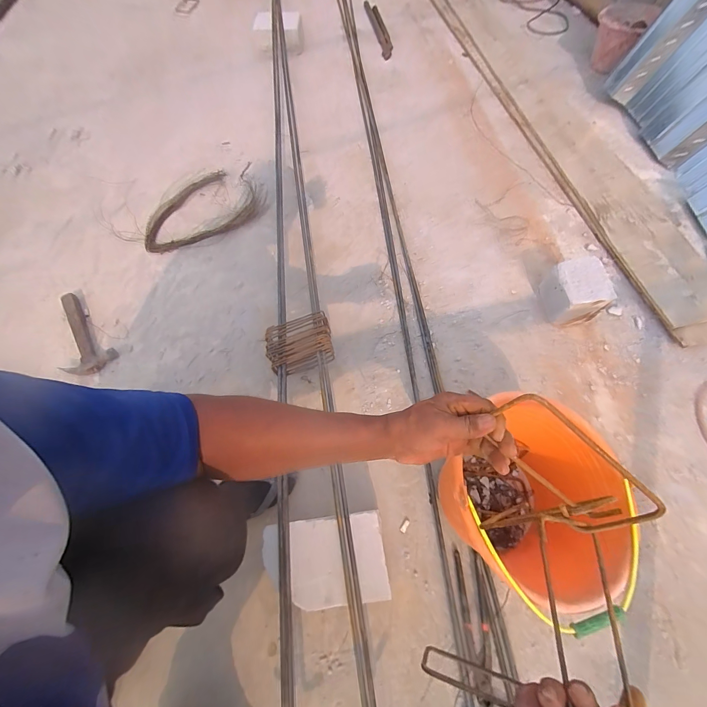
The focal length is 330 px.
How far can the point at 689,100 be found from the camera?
111.6cm

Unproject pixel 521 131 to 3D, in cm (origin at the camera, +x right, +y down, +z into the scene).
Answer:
(69.6, -91.9, 135.2)

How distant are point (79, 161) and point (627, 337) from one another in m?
2.112

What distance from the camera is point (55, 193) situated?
1.303m

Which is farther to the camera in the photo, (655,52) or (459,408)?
(655,52)

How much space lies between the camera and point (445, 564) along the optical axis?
67.0cm

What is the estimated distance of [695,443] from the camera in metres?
0.774

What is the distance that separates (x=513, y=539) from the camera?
66.3 cm

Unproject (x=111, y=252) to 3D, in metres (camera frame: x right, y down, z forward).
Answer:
(-0.836, -0.350, 1.127)

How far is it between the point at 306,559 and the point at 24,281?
1400mm

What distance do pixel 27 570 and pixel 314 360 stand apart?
0.681 metres

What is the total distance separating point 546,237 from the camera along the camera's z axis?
1.056 m

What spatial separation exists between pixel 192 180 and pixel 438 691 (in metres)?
1.633

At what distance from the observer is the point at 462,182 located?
122.1 cm

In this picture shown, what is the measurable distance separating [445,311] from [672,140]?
43.08 inches

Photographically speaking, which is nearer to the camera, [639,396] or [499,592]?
[499,592]

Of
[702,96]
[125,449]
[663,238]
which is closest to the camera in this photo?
[125,449]

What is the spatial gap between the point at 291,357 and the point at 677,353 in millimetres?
1010

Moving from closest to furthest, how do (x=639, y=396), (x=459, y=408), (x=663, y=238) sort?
(x=459, y=408)
(x=639, y=396)
(x=663, y=238)

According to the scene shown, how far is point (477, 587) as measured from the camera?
0.650 m

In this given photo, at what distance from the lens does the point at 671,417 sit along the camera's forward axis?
31.54 inches

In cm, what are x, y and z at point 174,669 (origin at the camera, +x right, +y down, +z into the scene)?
(-34.8, 61.4, 63.4)

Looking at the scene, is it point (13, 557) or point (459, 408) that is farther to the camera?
point (459, 408)
